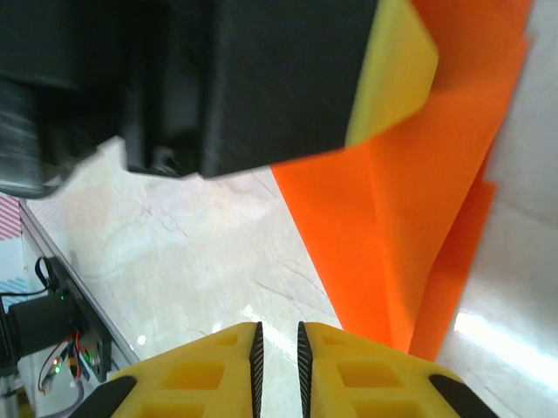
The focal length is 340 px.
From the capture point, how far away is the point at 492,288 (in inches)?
4.12

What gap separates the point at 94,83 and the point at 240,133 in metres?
0.03

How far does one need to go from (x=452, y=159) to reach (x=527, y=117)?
0.02 meters

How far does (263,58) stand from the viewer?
72mm

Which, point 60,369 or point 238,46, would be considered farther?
point 60,369

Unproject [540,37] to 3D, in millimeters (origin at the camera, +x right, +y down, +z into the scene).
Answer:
(69, -45, 89)

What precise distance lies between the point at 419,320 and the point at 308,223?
0.06m

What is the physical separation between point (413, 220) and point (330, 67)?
0.218ft

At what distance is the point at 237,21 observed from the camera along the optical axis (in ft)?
0.22

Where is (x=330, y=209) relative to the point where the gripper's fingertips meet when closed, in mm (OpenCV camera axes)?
(21, -35, 50)

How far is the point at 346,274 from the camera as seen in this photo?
0.14 metres

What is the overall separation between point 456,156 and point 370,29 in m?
0.06

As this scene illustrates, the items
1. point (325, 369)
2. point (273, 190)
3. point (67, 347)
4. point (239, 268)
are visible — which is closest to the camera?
point (325, 369)

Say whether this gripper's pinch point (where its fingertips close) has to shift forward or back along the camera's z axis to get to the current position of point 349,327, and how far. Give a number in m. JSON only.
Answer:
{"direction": "forward", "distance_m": 0.051}

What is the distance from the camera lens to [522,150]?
0.310 feet

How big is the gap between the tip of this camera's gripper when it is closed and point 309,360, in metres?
0.02

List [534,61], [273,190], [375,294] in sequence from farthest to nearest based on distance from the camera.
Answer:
[273,190]
[375,294]
[534,61]

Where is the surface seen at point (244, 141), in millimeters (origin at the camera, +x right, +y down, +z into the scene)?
(-7, -16, 80)

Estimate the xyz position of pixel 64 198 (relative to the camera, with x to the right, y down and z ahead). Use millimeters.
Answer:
(-255, -15, 412)

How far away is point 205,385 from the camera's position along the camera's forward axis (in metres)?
0.07

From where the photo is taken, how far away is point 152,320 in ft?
0.93

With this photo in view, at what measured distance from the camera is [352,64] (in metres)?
0.07

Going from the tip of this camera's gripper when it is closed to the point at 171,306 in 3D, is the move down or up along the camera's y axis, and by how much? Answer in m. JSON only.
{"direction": "down", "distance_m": 0.037}

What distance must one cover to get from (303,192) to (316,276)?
0.04 meters

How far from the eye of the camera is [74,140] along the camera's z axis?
0.237 ft

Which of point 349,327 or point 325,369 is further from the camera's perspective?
point 349,327

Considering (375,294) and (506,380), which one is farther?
(375,294)
